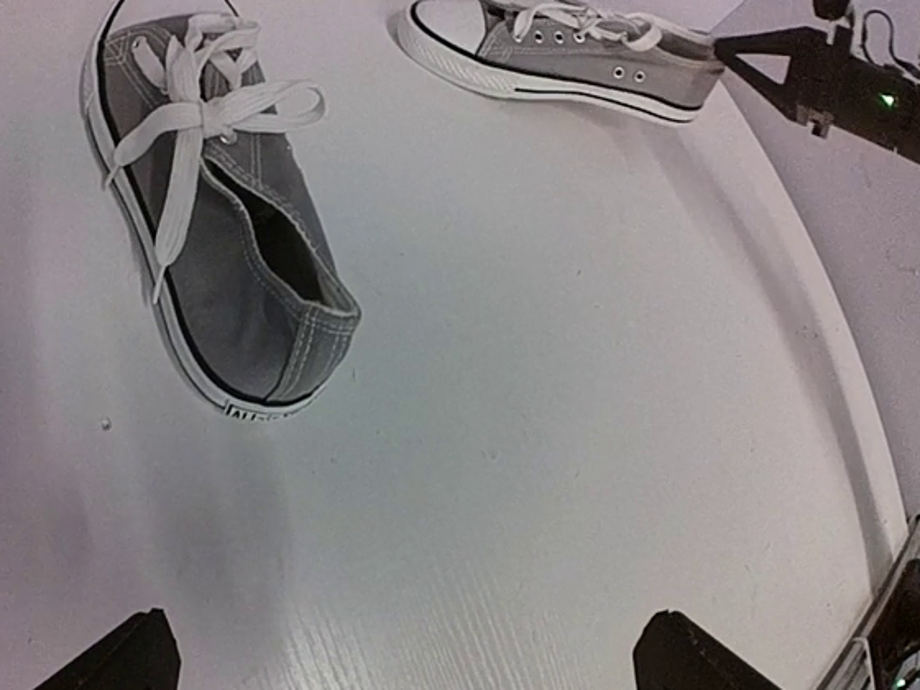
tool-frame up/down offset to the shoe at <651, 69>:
133 millimeters up
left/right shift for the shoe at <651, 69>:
171 millimeters to the right
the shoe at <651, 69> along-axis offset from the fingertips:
338 millimeters
